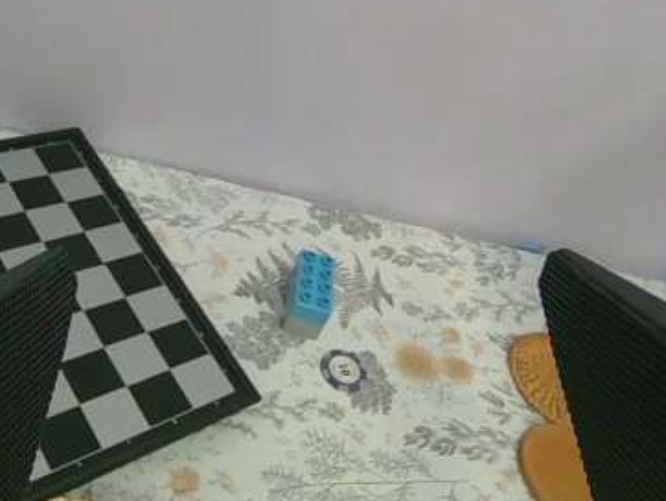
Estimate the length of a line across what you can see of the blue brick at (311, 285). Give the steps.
Physical size ≈ 6.9 cm
Opposite edges: (305, 331), (317, 252)
Size in the image = √((317 - 305)² + (331 - 252)²) = 80 px
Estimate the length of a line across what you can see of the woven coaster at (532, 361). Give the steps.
Physical size ≈ 8.2 cm
Opposite edges: (525, 336), (546, 419)
Size in the image = √((546 - 525)² + (419 - 336)²) = 86 px
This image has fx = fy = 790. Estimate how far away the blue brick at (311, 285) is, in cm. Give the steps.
Depth = focal length · physical size / size in the image = 790 · 6.9 / 80 = 68.1 cm
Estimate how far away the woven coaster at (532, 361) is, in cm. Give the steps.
Depth = focal length · physical size / size in the image = 790 · 8.2 / 86 = 75.3 cm
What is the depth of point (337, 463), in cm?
59.1
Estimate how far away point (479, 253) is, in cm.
84.3
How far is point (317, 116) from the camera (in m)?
0.745
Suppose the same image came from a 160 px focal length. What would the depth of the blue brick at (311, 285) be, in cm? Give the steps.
Depth = focal length · physical size / size in the image = 160 · 6.9 / 80 = 13.8 cm
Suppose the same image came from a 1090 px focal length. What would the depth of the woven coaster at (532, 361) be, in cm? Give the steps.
Depth = focal length · physical size / size in the image = 1090 · 8.2 / 86 = 103.9 cm
